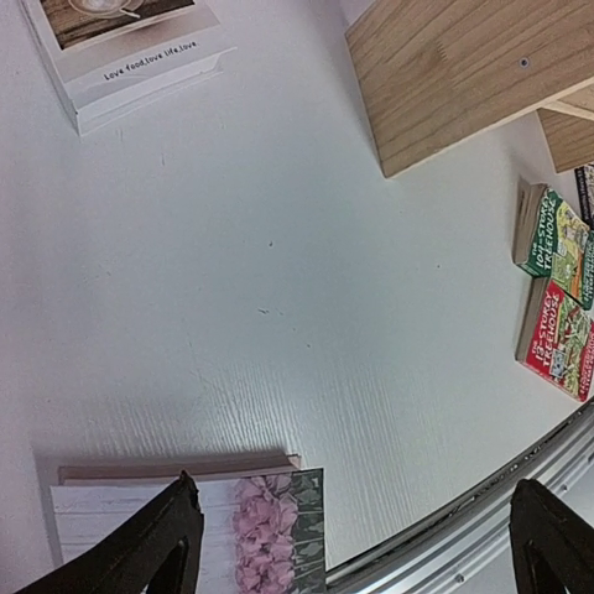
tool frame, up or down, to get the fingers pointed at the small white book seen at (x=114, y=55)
up
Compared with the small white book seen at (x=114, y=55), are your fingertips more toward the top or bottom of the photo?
Bottom
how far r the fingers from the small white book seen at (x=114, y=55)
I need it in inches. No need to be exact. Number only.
14
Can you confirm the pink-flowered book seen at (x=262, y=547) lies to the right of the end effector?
No
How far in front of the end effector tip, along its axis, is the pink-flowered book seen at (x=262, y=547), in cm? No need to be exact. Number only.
12
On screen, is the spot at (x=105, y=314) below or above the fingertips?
Above
